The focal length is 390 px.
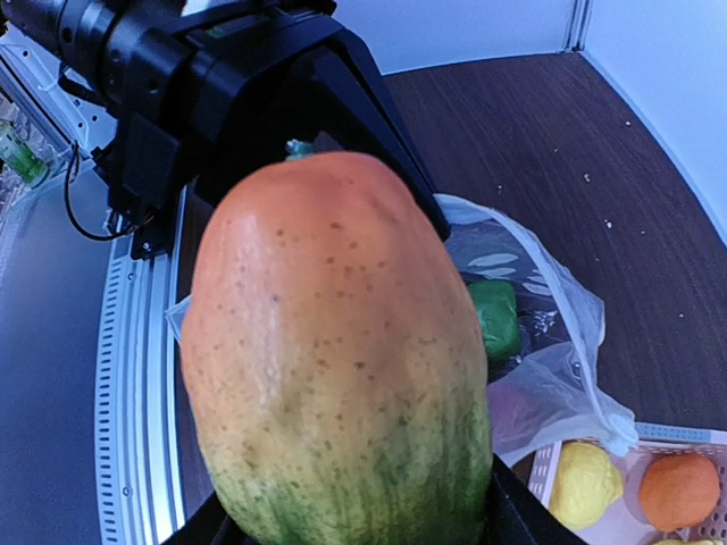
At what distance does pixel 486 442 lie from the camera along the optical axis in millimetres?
65

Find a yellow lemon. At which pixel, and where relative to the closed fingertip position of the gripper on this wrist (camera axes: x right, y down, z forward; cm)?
(582, 483), offset (15.7, 10.4, 13.4)

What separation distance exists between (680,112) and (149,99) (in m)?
0.637

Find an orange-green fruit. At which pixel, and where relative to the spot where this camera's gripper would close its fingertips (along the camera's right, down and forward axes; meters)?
(341,363), offset (-0.005, -0.042, -0.041)

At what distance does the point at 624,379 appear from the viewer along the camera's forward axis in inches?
12.37

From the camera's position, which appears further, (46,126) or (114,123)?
(46,126)

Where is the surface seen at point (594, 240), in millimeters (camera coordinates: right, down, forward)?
(257, -34, 388)

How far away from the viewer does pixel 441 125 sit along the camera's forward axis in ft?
1.642

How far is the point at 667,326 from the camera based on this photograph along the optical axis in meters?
0.328

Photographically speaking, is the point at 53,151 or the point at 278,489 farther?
the point at 53,151

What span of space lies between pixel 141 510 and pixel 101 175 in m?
0.393

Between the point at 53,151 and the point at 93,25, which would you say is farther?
the point at 53,151

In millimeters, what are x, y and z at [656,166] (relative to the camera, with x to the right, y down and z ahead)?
(403, -146, 424)

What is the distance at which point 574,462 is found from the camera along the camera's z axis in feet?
0.787

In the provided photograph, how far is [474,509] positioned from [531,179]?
0.443 meters

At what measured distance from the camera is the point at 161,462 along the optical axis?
1.108ft

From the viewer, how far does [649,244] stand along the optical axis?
37.5 cm

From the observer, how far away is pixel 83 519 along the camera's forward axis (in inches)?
12.03

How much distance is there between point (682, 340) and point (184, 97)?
46.6cm
